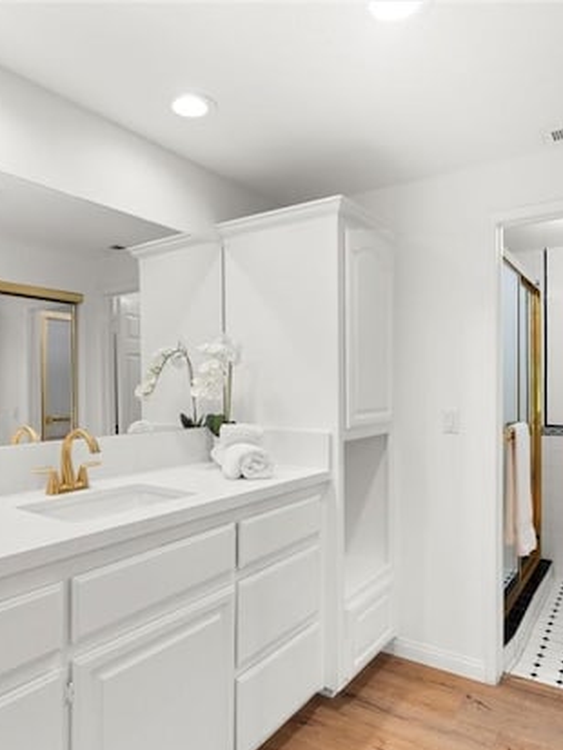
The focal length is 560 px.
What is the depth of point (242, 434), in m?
2.199
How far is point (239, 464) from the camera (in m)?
1.999
